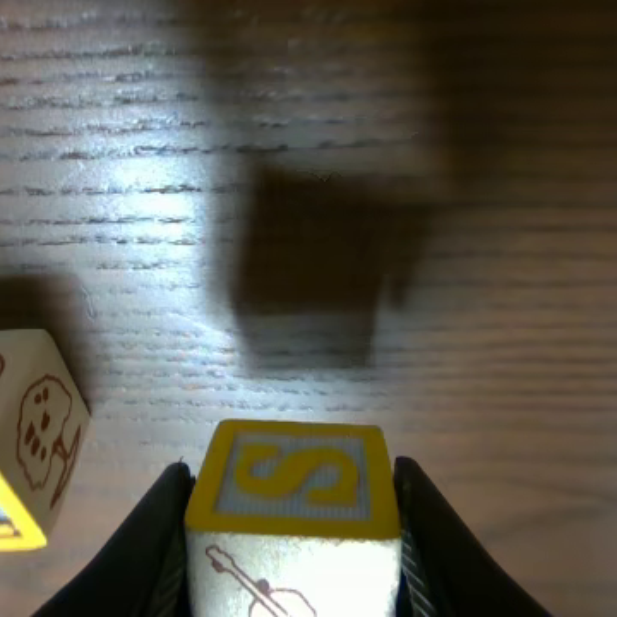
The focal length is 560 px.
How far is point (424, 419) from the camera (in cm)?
12.6
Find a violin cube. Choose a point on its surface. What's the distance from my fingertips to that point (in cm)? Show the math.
Where the fingertips would meet: at (281, 510), depth: about 9.5 cm
Violin cube: at (293, 539), depth: about 7.3 cm
Ahead = object depth - fingertip depth = 7.3 - 9.5 = -2.2 cm
Right of the fingertips: about 0.2 cm
Down from the fingertips: about -0.4 cm
Straight-line distance = sqrt(ahead^2 + right^2 + down^2) = sqrt((-2.2)^2 + 0.2^2 + (-0.4)^2) = 2.2 cm
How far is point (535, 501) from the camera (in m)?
0.15
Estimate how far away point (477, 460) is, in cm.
13.6
